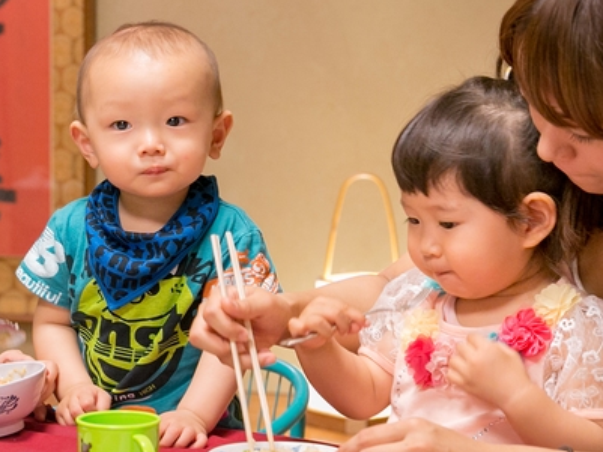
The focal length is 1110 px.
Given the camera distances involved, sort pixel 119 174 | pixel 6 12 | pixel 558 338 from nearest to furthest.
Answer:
pixel 558 338 → pixel 119 174 → pixel 6 12

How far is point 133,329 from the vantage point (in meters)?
1.80

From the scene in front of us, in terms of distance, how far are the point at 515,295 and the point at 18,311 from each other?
97.3 inches

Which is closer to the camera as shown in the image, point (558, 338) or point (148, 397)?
point (558, 338)

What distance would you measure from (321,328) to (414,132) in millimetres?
302

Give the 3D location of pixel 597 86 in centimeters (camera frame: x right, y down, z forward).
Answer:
(33, -16, 129)

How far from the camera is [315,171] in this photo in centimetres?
374

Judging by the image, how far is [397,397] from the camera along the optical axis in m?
1.55

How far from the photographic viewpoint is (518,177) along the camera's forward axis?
1471 mm

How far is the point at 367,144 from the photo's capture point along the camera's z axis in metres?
3.70

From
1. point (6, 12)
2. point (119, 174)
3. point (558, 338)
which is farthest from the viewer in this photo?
point (6, 12)

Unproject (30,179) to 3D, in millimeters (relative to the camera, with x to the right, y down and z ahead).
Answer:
(-909, -156, 3648)

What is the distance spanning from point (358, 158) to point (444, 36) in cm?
48

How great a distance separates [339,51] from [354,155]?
1.14 ft

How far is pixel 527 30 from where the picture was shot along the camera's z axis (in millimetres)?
1357

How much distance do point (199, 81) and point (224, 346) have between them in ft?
1.88

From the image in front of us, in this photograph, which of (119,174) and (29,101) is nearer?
(119,174)

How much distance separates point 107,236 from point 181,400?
12.0 inches

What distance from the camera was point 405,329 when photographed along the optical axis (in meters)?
1.57

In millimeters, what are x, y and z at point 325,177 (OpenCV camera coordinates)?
(78, -161, 3730)

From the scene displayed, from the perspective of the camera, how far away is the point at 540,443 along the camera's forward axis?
1.31 m

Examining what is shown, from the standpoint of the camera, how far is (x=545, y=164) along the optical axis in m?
1.49
